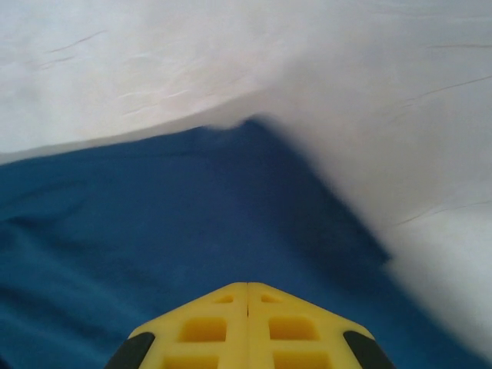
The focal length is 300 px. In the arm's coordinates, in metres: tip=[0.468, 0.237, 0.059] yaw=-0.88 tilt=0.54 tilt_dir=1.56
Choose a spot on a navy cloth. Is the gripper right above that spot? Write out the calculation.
Navy cloth: pixel (154, 216)
Going straight down, the gripper lands at: (286, 256)
Error right in the image ≈ -0.072 m
Error up in the image ≈ 0.012 m
Image right, in the arm's axes = (cos(yaw), sin(yaw)) = (cos(-0.88), sin(-0.88)) = (0.637, -0.771)
Image up, in the arm's axes = (-sin(yaw), cos(yaw)) = (0.771, 0.637)
Move = error right × image right + error up × image up = -0.072 × (0.637, -0.771) + 0.012 × (0.771, 0.637) = (-0.037, 0.063) m
Target = tip + move = (0.468, 0.237) + (-0.037, 0.063) = (0.431, 0.300) m
Length of the move = √((-0.037)² + 0.063²) = 0.073 m
Lined up (within 0.02 m)? 0.073 ≥ 0.02, so no
